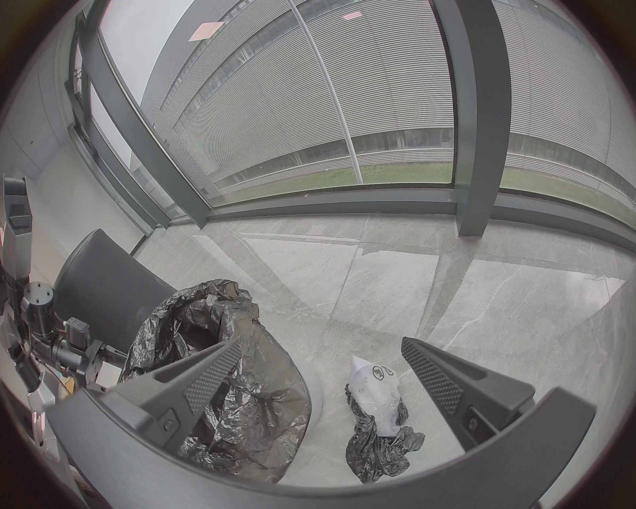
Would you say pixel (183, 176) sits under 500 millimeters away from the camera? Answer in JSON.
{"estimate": false}
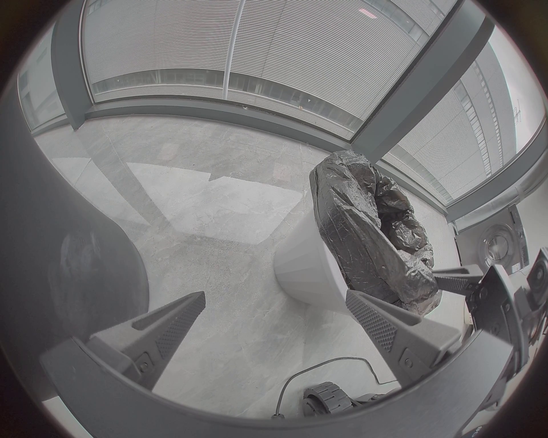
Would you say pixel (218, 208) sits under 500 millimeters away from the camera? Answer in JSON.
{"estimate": true}
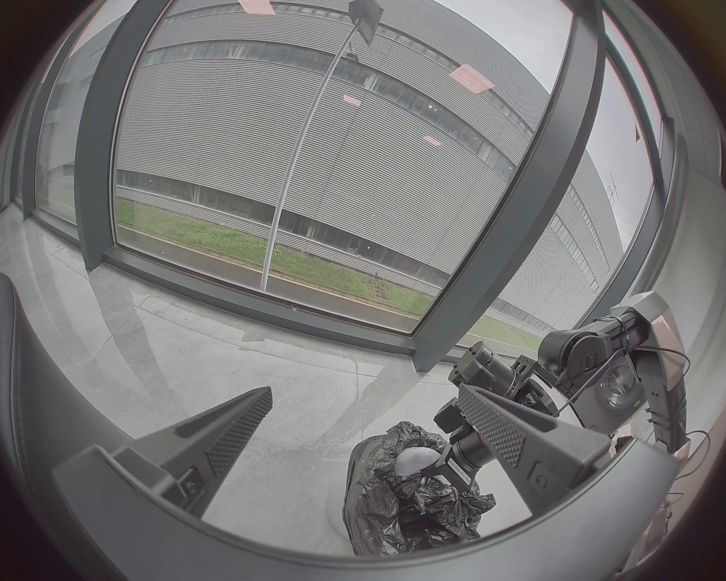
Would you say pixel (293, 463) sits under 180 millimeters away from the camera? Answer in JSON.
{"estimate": false}
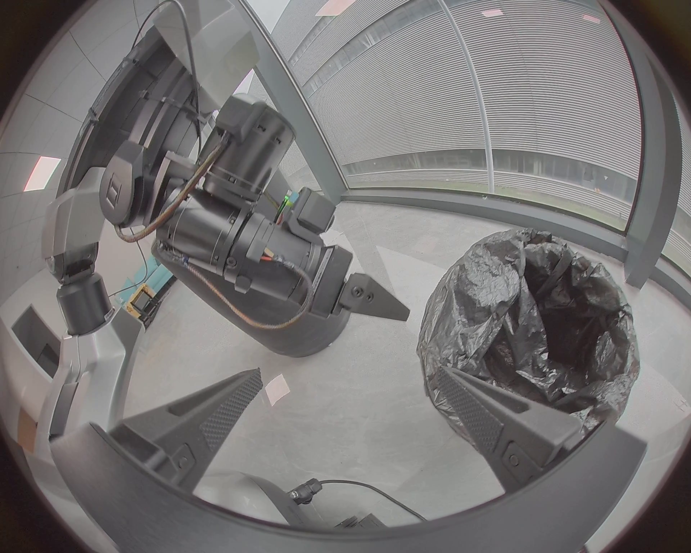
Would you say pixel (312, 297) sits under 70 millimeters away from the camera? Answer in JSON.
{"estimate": false}
